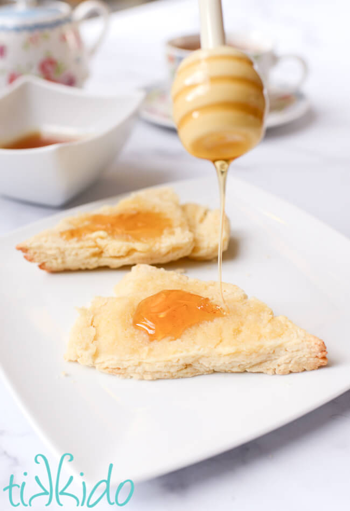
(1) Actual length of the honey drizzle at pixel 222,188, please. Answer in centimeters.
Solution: 6.5
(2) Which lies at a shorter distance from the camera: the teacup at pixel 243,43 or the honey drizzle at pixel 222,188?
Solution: honey drizzle
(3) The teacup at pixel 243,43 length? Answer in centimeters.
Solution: 11.2
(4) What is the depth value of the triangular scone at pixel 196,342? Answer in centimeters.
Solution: 38.7
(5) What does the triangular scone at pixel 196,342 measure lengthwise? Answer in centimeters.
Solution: 11.6
